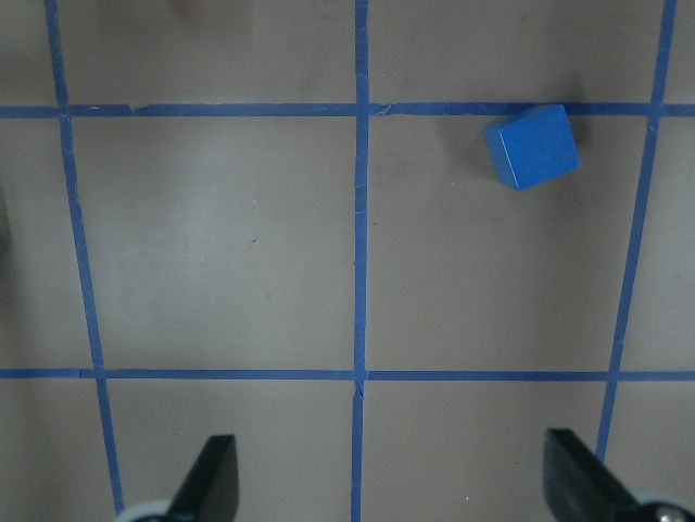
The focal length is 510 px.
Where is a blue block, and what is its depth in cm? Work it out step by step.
Position in the image: (532, 147)
Endpoints: (521, 113), (544, 181)
Apparent size = √((544 - 521)² + (181 - 113)²) = 72 px
Real size ≈ 5.3 cm
Depth = focal length × real size / apparent size = 510 × 5.3 / 72 = 37.5 cm
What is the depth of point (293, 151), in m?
0.422
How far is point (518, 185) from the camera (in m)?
0.375
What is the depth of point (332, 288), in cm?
45.5
